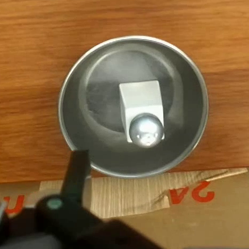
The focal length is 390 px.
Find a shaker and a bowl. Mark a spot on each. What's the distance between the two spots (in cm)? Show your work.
Shaker: at (141, 98), depth: about 31.7 cm
Bowl: at (188, 105), depth: about 33.4 cm
Difference across the image: about 4.1 cm
Depth difference = 33.4 - 31.7 = 1.7 cm
Total distance = sqrt(difference across the image^2 + depth difference^2) = sqrt(4.1^2 + 1.7^2) = 4.4 cm
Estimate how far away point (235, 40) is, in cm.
34.1
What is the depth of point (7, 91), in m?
0.350
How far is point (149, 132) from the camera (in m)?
0.291
